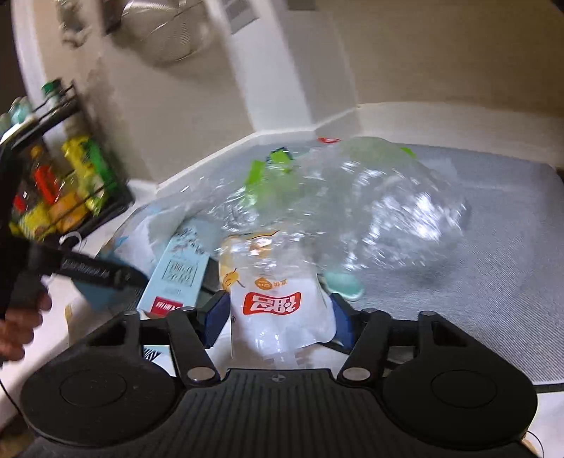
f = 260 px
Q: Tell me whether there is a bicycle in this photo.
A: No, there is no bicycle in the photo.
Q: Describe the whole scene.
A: A black gripper is in the foreground, in front of a grey speckled surface with crumpled clear plastic and packages on it. A rack of colourful bottles stands against the wall on the left, and part of a person's hand shows at the left edge.
Q: What distance separates the spot at pixel 487,228 from the camera?
A: 16.3 cm
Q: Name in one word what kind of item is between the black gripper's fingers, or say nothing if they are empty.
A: Package
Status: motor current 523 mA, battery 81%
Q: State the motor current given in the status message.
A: 523 mA
